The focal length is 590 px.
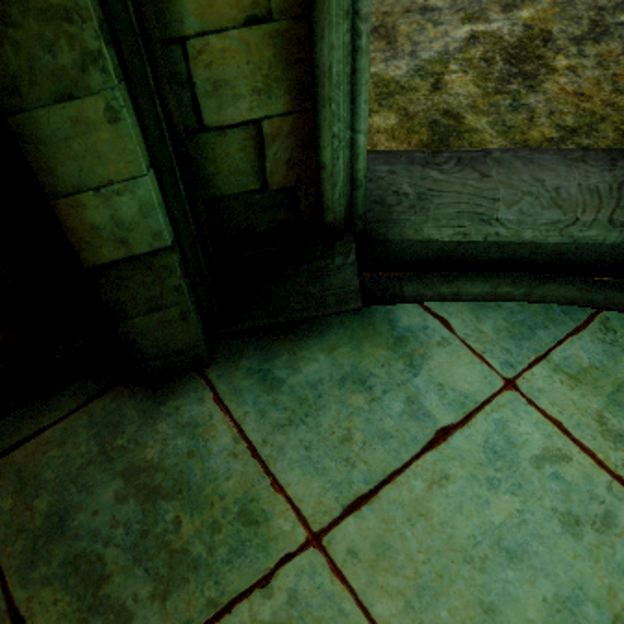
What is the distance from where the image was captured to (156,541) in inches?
99.9

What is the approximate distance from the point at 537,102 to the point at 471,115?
465 millimetres

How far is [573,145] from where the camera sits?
3.84 metres

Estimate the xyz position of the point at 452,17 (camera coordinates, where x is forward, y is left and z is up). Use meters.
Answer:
(4.71, -1.14, 2.43)

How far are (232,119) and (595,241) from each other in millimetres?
1898

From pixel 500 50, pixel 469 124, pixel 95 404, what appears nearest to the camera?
pixel 95 404

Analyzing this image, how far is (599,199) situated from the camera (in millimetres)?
3150

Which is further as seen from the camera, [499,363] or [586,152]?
[586,152]

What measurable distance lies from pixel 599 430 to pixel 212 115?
2100 mm

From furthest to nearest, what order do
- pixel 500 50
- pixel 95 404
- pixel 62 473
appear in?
pixel 500 50
pixel 95 404
pixel 62 473

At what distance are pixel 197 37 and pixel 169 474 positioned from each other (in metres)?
1.84

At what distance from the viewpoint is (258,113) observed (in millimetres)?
2300

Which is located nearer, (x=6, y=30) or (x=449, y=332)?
(x=6, y=30)

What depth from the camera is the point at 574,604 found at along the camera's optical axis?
2.41 metres

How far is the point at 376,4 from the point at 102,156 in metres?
3.94

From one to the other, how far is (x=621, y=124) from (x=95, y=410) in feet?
11.9

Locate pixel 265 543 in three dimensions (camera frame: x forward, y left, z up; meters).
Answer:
(2.53, 0.20, -0.91)

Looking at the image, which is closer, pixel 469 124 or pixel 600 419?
pixel 600 419

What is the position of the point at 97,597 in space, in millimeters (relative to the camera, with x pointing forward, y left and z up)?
(2429, 856, -1099)

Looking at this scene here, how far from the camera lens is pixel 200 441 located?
9.08 feet

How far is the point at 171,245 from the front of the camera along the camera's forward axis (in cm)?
221

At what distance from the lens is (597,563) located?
2477 mm

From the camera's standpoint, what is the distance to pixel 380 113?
412cm
